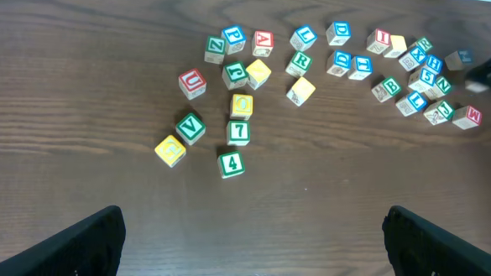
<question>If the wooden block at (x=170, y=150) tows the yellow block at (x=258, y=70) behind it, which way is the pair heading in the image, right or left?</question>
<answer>Left</answer>
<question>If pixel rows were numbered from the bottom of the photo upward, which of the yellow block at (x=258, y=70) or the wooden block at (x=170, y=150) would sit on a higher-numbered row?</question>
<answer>The yellow block</answer>
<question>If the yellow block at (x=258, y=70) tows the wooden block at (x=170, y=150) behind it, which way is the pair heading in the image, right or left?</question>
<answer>Right</answer>
